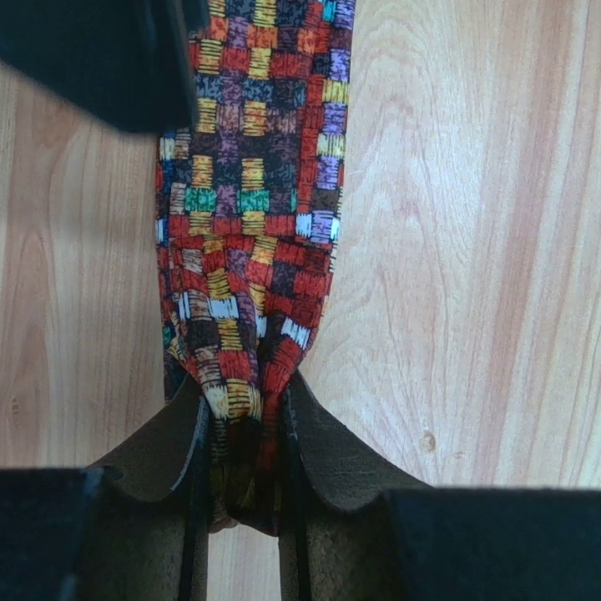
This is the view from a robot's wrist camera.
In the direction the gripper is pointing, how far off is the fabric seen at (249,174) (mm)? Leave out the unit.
39
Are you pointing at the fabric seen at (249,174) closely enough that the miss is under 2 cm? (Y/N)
N
